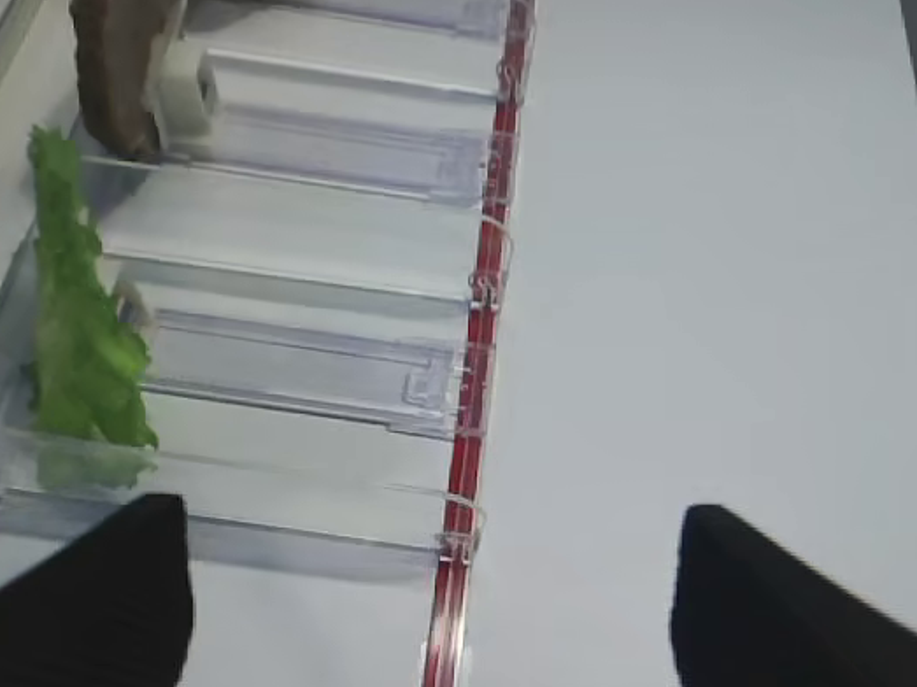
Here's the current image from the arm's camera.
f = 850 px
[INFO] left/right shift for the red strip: Right by 0.004 metres.
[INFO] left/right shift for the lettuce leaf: Left by 0.102 metres.
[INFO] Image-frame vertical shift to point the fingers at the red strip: Down.
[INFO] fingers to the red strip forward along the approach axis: 0.147 metres.
